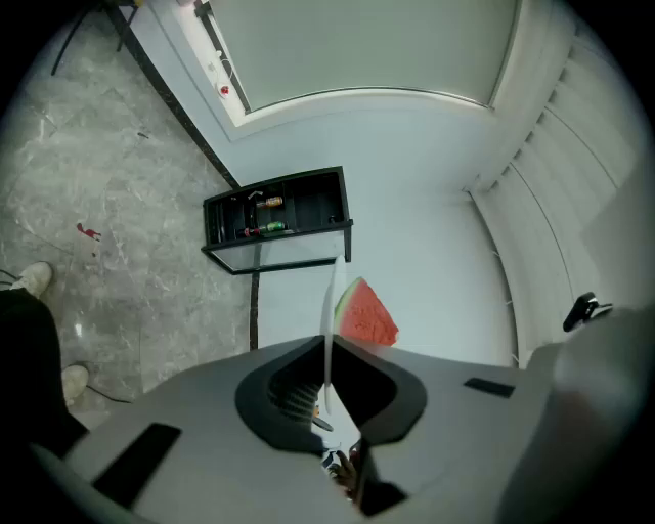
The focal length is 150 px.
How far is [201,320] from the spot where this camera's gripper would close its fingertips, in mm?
1216

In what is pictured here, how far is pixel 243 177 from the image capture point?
1254 mm

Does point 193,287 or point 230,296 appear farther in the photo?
point 230,296

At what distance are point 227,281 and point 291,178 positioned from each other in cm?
97.7

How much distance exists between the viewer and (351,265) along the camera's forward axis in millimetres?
1210

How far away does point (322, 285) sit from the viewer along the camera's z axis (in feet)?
3.962

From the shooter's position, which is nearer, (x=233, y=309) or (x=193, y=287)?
(x=193, y=287)

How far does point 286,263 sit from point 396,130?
1.349 m

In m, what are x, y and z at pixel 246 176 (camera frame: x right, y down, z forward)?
(-0.764, -0.801, 1.245)

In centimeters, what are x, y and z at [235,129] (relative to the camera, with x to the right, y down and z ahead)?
(-67.9, -98.3, 83.4)

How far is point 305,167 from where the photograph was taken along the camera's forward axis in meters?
1.216

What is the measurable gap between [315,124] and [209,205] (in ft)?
3.241

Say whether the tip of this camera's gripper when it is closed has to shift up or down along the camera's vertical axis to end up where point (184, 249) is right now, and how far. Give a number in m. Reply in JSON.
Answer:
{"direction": "up", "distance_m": 0.136}

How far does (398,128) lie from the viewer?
87.9 cm

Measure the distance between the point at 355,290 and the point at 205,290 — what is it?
122.7cm

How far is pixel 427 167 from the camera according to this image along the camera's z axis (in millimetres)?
1149

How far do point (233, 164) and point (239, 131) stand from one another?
329 mm

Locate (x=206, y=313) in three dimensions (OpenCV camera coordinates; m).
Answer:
(-0.873, 0.375, 0.914)

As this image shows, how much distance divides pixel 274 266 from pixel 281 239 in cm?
35.3

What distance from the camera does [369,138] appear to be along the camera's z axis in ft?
3.207

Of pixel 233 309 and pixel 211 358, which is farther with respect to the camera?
pixel 233 309

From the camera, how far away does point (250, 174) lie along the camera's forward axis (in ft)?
4.042

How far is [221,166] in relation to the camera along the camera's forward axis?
108.7 centimetres

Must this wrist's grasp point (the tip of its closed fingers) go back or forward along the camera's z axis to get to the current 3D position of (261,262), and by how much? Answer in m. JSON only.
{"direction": "forward", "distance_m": 1.089}

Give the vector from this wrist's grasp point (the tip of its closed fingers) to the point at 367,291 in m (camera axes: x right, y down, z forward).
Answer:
(0.031, -0.025, 0.034)
